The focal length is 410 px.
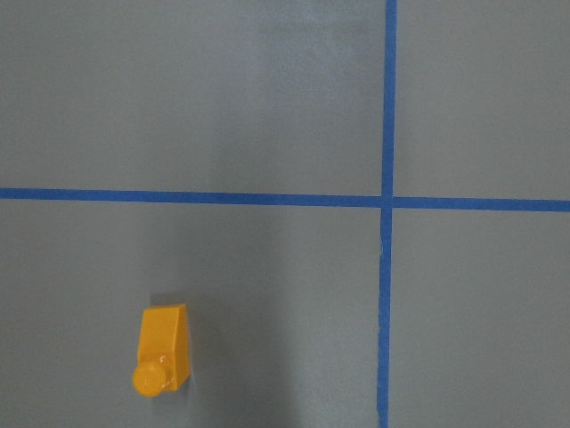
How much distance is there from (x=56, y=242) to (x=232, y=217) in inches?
6.41

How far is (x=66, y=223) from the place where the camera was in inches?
14.71

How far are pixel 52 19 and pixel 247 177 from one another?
9.30 inches

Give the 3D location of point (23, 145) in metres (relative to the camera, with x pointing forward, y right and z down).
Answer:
(0.378, -0.242, -0.062)

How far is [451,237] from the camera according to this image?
0.355 m

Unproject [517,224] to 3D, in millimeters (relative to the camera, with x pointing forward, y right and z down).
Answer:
(353, 198, 10)

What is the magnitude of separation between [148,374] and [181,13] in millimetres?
310

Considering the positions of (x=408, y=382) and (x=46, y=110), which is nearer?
(x=408, y=382)

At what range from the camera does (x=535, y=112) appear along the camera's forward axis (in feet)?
1.165

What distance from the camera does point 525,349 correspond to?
1.144ft

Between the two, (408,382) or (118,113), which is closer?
(408,382)

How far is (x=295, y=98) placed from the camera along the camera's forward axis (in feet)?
1.204

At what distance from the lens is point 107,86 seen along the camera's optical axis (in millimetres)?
376

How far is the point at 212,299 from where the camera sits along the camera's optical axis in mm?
364

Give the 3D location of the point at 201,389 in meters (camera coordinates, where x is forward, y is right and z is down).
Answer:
(0.362, -0.074, 0.155)

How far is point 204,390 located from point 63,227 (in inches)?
7.60

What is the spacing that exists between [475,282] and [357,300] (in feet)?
0.333

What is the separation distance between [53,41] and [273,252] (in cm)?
28.3

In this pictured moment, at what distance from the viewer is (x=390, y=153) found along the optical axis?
0.361m

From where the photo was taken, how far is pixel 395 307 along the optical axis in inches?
13.99
